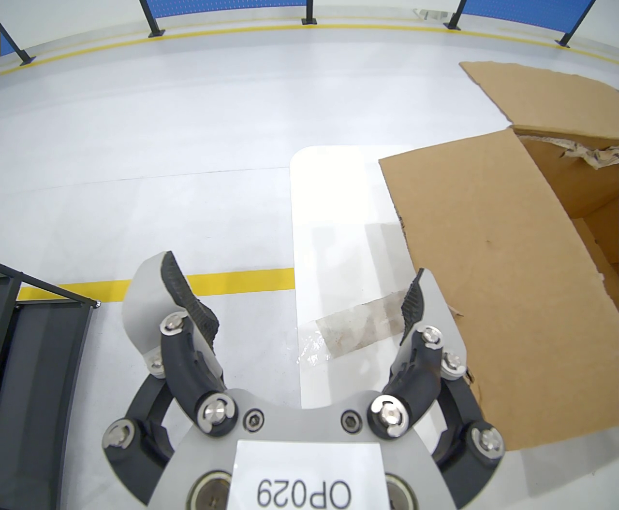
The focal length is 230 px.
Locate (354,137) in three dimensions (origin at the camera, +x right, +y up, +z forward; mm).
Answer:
(322, 714, 1336)

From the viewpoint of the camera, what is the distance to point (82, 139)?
4.437 ft

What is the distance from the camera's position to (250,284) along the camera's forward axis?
96.9cm

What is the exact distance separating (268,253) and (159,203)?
2.095 ft

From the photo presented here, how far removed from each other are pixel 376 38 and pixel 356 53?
35.4 centimetres

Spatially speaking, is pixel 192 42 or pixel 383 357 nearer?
pixel 383 357

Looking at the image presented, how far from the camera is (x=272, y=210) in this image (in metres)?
1.123

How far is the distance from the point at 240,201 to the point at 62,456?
1.182 m

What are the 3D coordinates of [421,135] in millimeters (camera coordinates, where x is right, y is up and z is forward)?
(731, 742, 1347)

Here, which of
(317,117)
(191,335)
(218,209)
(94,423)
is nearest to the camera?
(191,335)

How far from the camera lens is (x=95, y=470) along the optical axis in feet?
2.321

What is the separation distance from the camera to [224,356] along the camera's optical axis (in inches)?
33.50

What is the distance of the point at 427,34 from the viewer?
1.943 metres

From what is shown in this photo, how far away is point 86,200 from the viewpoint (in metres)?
1.157

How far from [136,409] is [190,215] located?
1173mm

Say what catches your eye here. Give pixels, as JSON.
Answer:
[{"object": "dark rack", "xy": [43, 361]}]

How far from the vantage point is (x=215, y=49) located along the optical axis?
178.5 cm

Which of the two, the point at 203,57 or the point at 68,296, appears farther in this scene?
the point at 203,57
